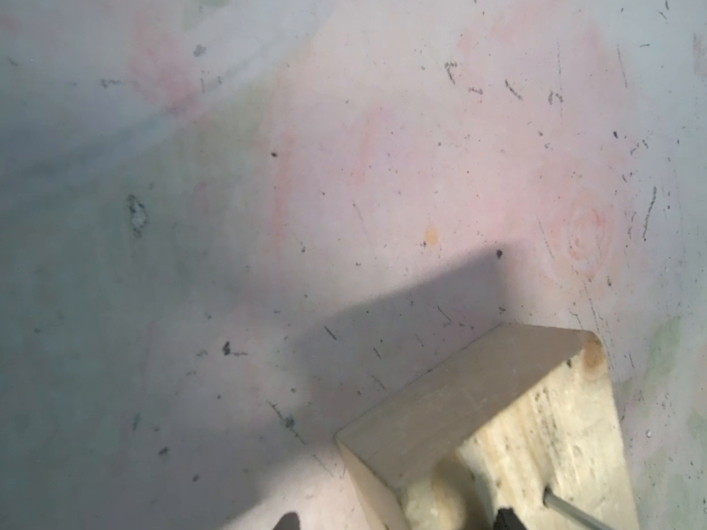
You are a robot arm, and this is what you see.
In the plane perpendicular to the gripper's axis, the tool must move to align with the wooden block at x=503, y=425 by 3 centimeters to the right and 2 centimeters up.
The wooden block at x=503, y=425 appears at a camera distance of 9 centimeters.
